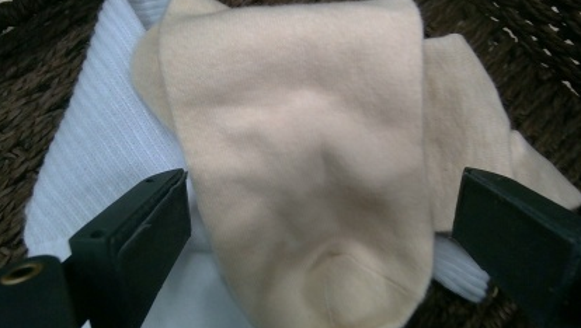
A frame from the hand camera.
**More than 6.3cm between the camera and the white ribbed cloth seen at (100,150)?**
Yes.

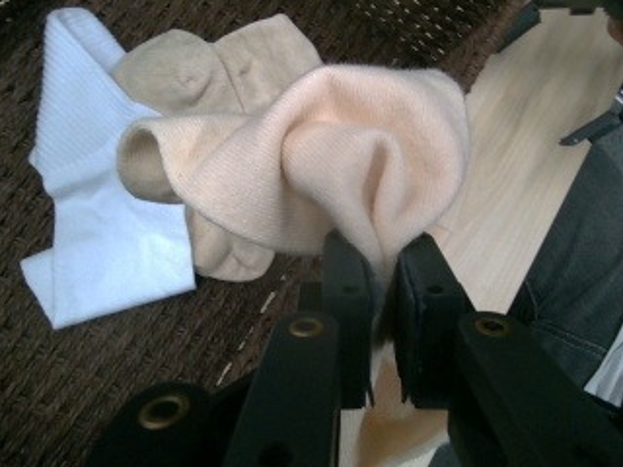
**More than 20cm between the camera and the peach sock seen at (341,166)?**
No.

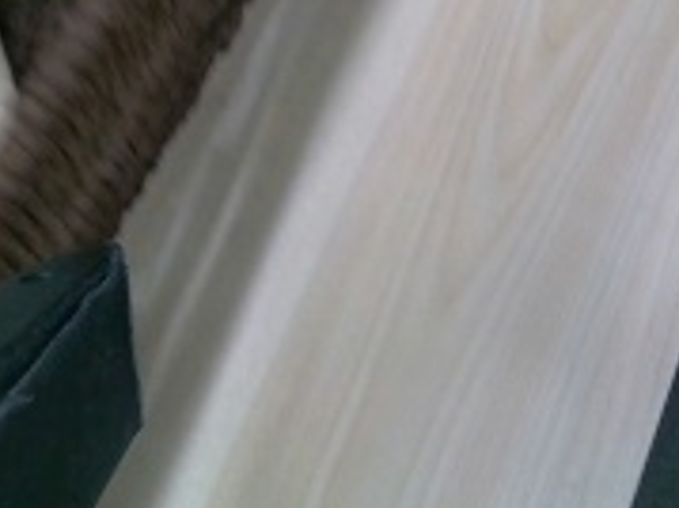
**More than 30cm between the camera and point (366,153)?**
No.

